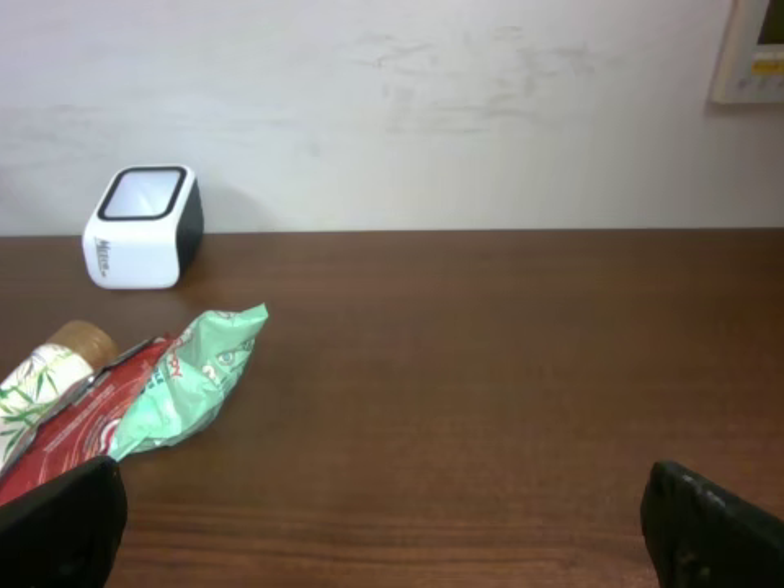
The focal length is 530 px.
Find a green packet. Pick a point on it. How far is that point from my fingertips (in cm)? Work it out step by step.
Where the fingertips would meet: at (379, 486), depth ≈ 9.5 cm
Green packet: at (198, 368), depth ≈ 33.5 cm
Ahead = object depth - fingertip depth = 33.5 - 9.5 = 24.0 cm
Right of the fingertips ≈ -11.5 cm
Down from the fingertips ≈ 1.4 cm
Straight-line distance = √(ahead² + right² + down²) = √(24.0² + (-11.5)² + 1.4²) = 26.6 cm
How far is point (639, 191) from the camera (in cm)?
60.8
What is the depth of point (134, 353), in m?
0.373
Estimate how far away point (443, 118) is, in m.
0.574
